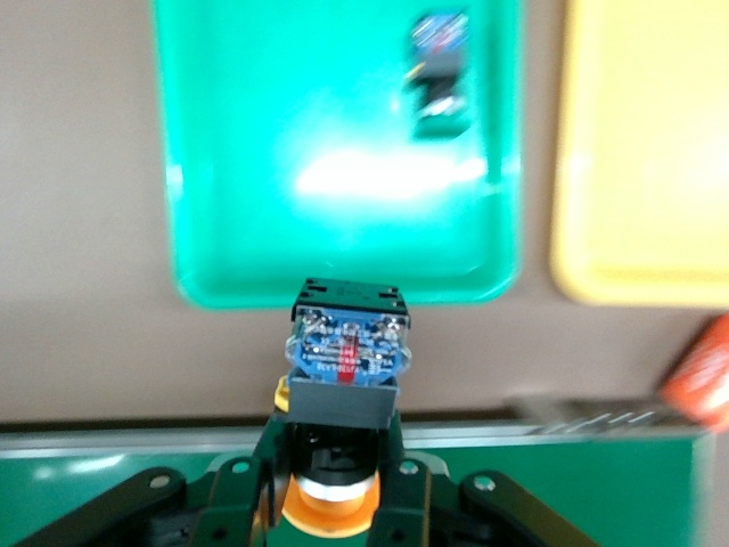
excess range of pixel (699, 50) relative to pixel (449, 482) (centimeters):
19.9
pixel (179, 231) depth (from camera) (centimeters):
32.0
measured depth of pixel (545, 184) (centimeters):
33.3
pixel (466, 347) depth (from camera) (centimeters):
35.1
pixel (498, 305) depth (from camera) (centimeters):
34.6
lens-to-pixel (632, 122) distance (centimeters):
32.5
